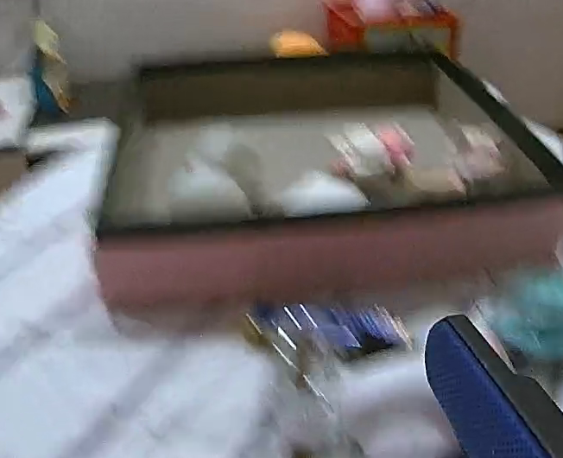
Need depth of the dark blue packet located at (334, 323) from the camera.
10in

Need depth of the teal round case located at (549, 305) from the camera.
10in

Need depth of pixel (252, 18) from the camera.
54in

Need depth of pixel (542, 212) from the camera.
12in

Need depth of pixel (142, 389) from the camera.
9in

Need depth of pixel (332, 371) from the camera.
9in

